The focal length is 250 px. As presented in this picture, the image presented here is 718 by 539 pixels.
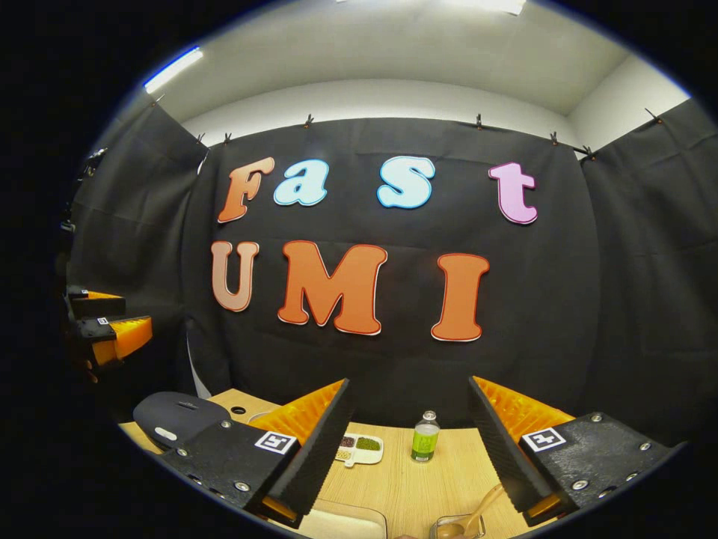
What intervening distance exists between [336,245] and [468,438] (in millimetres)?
824

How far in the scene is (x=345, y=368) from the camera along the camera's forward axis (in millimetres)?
715

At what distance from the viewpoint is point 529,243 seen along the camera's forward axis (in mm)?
649

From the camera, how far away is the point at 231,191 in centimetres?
90.1

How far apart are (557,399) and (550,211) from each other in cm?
80.7

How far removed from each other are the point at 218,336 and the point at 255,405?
37.5 centimetres

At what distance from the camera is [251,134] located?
38.02 inches

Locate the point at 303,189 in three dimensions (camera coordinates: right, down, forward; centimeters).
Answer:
(-21.9, -33.3, 83.9)

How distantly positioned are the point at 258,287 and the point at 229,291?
0.142 m

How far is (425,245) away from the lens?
72.2 centimetres

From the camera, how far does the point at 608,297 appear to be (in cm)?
49.6

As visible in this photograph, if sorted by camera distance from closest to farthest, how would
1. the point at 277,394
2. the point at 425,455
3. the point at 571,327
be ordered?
1. the point at 425,455
2. the point at 571,327
3. the point at 277,394

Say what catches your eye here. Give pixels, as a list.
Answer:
- rice cooker [178,416]
- wooden table [406,486]
- clear holder [460,526]

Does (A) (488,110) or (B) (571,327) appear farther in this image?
(A) (488,110)

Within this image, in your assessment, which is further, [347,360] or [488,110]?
[488,110]

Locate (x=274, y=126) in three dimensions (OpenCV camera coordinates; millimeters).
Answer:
(-519, -874, 1045)

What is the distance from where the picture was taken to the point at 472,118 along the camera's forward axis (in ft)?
3.169

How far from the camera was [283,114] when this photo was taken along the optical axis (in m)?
1.062
